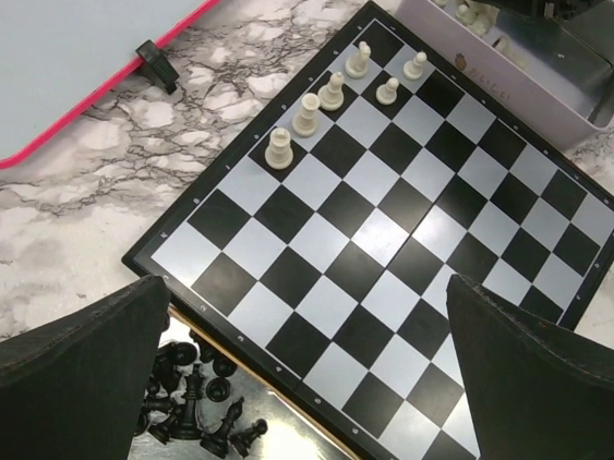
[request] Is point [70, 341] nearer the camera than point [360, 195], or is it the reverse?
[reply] point [70, 341]
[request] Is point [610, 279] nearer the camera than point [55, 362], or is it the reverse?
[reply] point [55, 362]
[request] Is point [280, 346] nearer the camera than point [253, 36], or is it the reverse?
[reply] point [280, 346]
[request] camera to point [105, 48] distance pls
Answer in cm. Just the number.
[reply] 31.7
